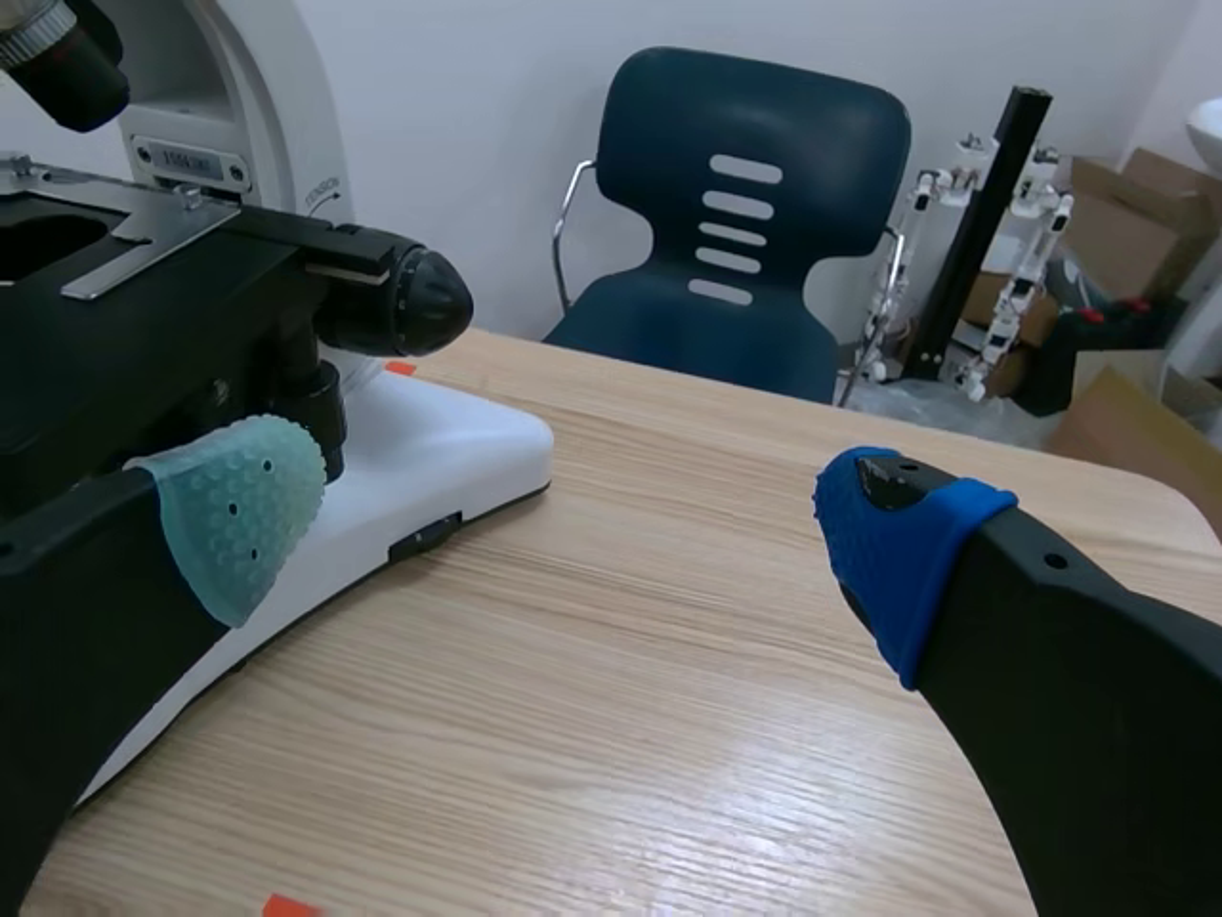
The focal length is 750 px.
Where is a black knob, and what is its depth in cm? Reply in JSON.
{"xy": [409, 316], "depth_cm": 30.9}
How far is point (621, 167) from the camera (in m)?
1.139
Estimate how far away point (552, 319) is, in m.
1.355
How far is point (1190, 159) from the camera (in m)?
1.648
